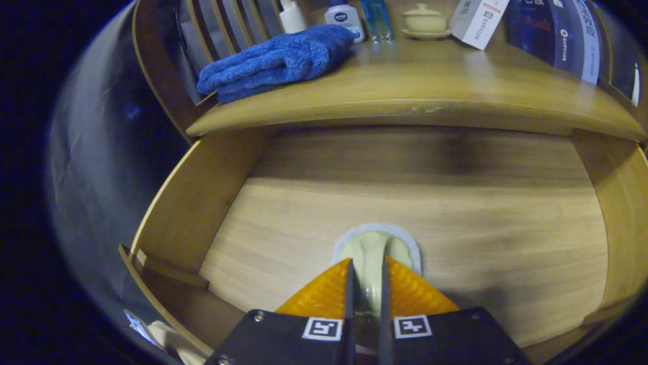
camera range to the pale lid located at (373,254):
5.5 inches
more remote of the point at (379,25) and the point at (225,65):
The point at (379,25)
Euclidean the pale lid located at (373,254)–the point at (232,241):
7.9 inches
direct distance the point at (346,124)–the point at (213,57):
10.1 inches
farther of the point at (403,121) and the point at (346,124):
The point at (346,124)
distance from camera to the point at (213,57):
9.4 inches
